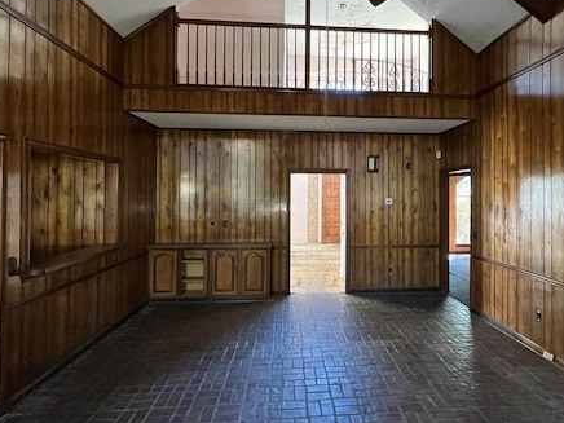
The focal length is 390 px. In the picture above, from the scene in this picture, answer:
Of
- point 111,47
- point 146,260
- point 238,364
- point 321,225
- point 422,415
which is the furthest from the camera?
point 321,225

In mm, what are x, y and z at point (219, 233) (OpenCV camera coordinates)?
(-948, 326, 6201)

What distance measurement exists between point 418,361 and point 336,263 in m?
5.72

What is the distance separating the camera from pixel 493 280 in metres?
4.68

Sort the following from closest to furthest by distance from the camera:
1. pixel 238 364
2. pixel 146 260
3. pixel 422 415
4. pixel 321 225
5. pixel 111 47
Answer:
pixel 422 415, pixel 238 364, pixel 111 47, pixel 146 260, pixel 321 225

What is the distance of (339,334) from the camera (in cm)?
443

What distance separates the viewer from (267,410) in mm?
2934

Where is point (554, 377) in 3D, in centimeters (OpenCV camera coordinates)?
(237, 143, 328)

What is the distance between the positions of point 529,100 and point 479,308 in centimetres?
271

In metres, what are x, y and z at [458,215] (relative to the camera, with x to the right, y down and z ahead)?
(5.30, 0.11, 11.24)

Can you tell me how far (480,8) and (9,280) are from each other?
17.2 feet

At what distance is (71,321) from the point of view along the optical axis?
3.91m

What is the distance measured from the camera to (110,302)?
4737 millimetres

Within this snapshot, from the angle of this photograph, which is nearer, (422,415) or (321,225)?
(422,415)

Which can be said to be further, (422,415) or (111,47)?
(111,47)

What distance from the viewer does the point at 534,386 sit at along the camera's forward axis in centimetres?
313

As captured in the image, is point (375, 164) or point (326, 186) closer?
point (375, 164)

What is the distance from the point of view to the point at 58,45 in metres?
3.48

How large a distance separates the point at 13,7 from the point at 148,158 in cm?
299

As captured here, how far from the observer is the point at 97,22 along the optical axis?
13.8 ft

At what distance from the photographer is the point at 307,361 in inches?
147

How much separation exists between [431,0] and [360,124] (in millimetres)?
1841

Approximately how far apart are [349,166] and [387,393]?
3.82 m
